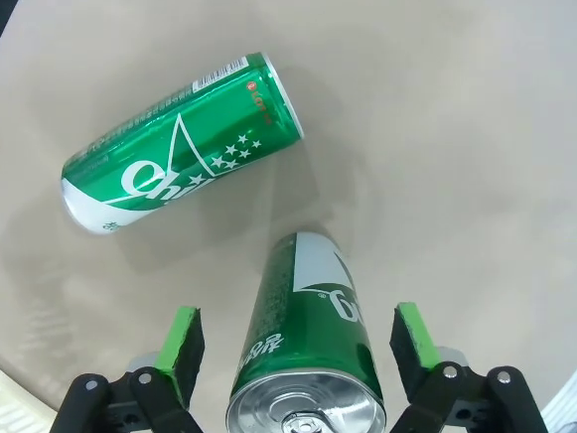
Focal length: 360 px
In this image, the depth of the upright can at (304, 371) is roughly 96 mm.
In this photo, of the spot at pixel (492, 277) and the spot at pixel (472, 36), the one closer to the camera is the spot at pixel (472, 36).
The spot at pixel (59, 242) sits 226 mm from the camera.
